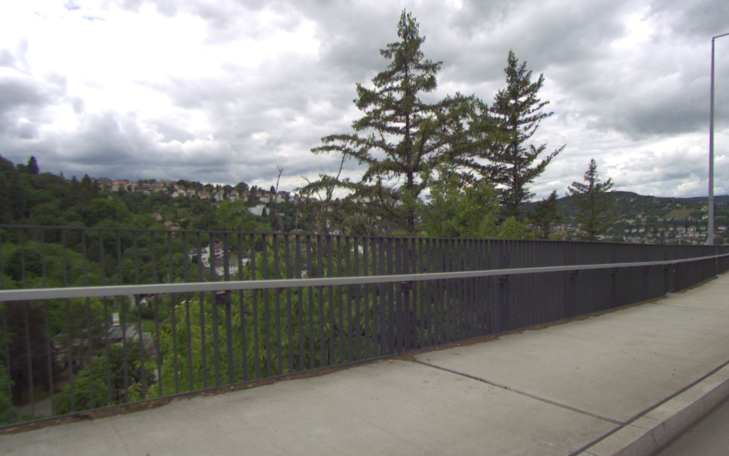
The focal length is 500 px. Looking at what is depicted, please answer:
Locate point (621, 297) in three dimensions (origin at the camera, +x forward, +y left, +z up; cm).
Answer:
(985, -523, -135)

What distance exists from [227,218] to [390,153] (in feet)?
19.7

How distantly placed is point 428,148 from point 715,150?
13.8 metres

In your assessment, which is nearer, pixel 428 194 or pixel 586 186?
pixel 428 194

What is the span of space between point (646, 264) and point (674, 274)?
8.79 feet

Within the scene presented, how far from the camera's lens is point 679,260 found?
13208mm

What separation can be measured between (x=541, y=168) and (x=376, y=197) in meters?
10.6

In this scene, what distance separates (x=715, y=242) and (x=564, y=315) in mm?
15505

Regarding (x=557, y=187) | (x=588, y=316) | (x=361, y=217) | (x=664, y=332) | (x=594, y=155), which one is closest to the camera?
(x=664, y=332)

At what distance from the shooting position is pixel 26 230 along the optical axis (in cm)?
335

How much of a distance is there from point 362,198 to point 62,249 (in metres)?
16.7

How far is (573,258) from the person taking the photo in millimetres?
8312

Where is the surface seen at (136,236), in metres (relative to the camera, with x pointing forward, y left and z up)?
(3.86, 1.74, -0.06)

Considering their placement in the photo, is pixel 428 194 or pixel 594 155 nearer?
pixel 428 194

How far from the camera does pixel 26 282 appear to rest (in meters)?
3.39

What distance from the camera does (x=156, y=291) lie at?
12.2ft

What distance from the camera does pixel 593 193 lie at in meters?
25.2

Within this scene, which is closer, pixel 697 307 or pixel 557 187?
pixel 697 307

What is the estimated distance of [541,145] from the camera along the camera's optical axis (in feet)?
76.7

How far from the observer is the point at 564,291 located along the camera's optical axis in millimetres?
8080

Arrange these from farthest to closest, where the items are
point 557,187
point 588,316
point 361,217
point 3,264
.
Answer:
1. point 557,187
2. point 361,217
3. point 588,316
4. point 3,264

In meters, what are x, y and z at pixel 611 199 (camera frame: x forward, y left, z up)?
(25.20, -12.76, 1.40)

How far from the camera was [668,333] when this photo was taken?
7019 mm
